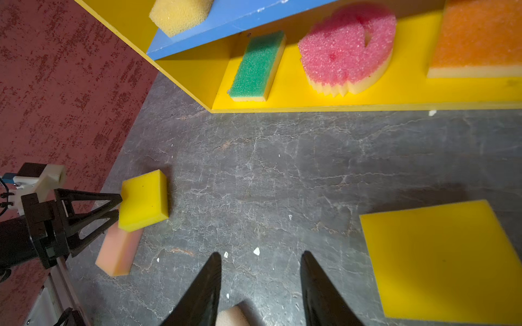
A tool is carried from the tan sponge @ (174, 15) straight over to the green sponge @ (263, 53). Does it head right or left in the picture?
right
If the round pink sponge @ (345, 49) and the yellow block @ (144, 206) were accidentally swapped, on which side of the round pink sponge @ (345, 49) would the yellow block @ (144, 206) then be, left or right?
right
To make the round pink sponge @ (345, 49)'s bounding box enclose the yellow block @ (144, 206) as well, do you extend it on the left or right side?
left
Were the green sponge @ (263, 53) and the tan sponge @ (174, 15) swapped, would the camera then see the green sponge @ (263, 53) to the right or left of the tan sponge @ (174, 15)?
left
